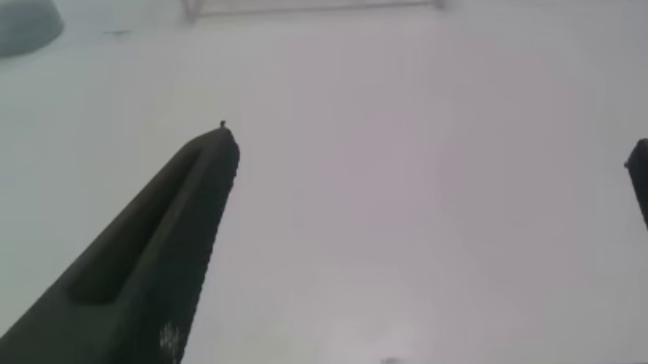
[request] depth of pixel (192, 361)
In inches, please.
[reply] 10.9 inches
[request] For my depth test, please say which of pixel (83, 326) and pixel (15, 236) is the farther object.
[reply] Pixel (15, 236)
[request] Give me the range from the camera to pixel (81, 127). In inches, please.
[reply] 16.0 inches
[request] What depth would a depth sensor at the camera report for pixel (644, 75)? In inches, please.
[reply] 14.6 inches
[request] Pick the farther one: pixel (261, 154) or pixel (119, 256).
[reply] Pixel (261, 154)
